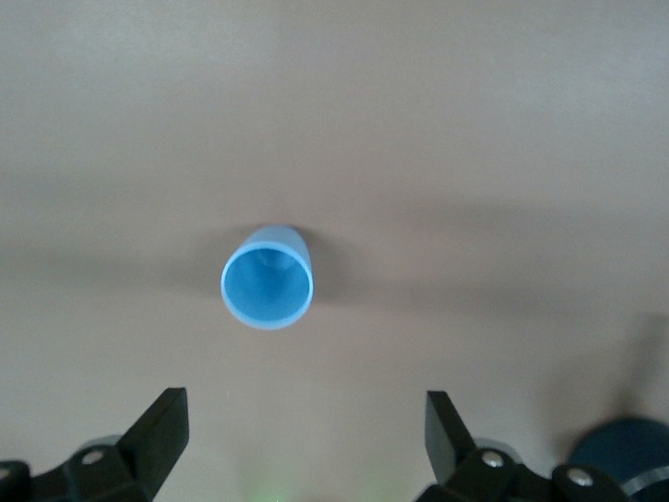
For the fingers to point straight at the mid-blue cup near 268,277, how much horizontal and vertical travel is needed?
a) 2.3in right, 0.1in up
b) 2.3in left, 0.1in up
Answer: b
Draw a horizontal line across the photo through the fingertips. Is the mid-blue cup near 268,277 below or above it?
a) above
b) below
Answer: a
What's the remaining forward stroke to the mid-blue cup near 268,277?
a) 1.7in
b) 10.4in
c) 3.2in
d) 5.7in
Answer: b
